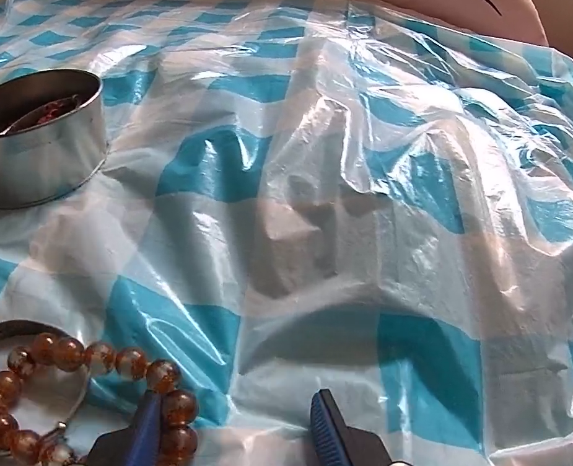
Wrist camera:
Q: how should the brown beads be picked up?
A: gently, without tugging the string
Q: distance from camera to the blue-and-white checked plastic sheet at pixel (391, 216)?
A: roughly 16.8 centimetres
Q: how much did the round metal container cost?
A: can't tell from a photo
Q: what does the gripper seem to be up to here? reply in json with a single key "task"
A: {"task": "handling a string of beads, maybe picking it up or putting it down"}
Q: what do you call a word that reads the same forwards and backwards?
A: it's called a palindrome.
